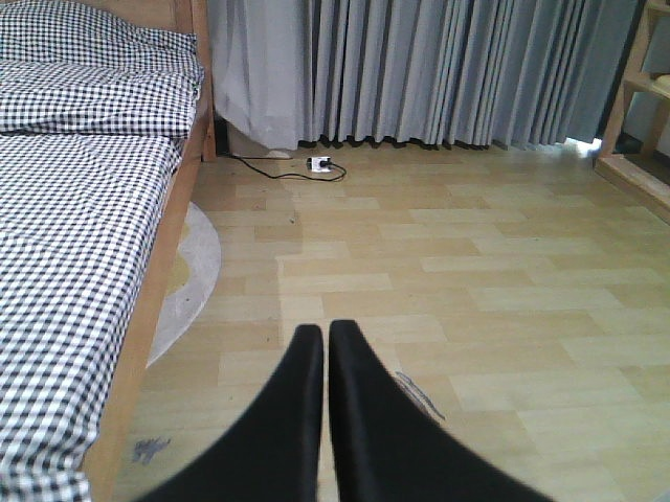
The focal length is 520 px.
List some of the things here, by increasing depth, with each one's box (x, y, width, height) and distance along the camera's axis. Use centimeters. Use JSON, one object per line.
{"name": "wooden bed", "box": [82, 0, 134, 502], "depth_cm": 73.6}
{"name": "checkered bedsheet", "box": [0, 135, 180, 366], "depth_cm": 104.8}
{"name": "checkered bedsheet", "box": [0, 59, 196, 80], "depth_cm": 143.7}
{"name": "wooden shelf", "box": [624, 75, 46, 26], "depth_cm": 240.4}
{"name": "wooden shelf", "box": [596, 154, 74, 70], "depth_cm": 252.7}
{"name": "white power strip", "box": [307, 156, 25, 17], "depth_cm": 253.9}
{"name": "gray curtain", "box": [209, 0, 427, 149], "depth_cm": 268.7}

